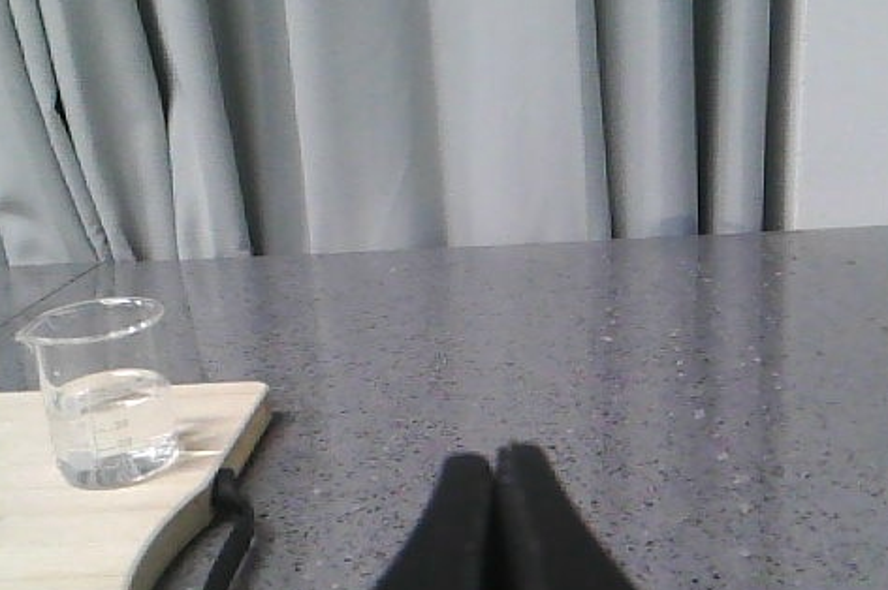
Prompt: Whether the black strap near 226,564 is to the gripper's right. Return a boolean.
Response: False

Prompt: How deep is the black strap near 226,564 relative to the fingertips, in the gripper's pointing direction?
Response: 15.6 cm.

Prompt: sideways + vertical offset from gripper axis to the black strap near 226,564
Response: 9.0 cm to the left, then 13.0 cm down.

